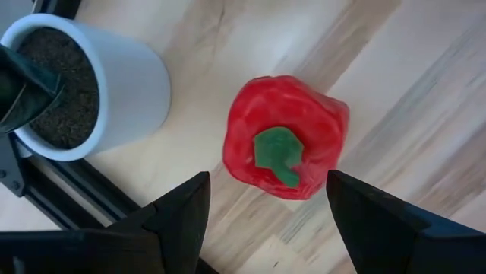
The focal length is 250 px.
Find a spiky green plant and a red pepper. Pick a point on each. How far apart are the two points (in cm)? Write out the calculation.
Spiky green plant: pixel (29, 85), depth ≈ 13.5 cm
Red pepper: pixel (285, 148), depth ≈ 12.7 cm
Offset in the image plane ≈ 14.4 cm
Depth offset = 13.5 - 12.7 = 0.8 cm
Total distance = sqrt(offset in the image plane^2 + depth offset^2) = sqrt(14.4^2 + 0.8^2) = 14.4 cm
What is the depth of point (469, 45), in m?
0.160
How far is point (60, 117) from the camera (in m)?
0.168
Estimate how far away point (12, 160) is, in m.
0.249
